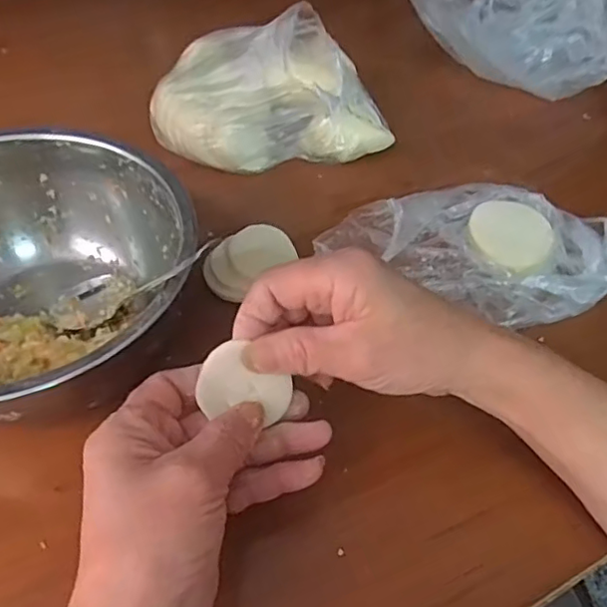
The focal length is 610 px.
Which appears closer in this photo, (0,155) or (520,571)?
(520,571)

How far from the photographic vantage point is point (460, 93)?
57.7 centimetres

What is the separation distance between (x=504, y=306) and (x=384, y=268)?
141 mm

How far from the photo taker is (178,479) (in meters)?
0.24

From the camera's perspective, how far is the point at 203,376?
0.981 ft

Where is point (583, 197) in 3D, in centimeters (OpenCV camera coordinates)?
(24.9, -9.4, 53.1)

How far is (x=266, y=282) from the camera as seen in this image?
0.30m

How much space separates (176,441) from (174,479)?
0.04 m

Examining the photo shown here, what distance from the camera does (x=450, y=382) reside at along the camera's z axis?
0.934 feet

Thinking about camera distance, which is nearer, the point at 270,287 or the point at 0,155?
the point at 270,287

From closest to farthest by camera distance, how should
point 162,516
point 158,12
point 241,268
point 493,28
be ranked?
point 162,516 → point 241,268 → point 493,28 → point 158,12

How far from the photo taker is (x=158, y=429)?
0.27 meters

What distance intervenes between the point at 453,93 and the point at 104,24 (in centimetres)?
60.8

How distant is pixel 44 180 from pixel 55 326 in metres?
0.10

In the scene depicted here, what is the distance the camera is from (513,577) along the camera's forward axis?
300 mm

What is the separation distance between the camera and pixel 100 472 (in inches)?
9.86

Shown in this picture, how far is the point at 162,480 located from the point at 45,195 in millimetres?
247

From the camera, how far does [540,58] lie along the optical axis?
56.2cm

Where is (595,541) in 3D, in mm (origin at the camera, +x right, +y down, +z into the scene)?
(152, 124, 306)

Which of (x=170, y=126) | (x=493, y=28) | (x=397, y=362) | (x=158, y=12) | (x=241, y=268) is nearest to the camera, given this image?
(x=397, y=362)

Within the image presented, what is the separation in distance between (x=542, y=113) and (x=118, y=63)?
688mm

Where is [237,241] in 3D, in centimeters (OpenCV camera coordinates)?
(-4.1, -3.9, 39.3)

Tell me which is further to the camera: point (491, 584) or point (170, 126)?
point (170, 126)
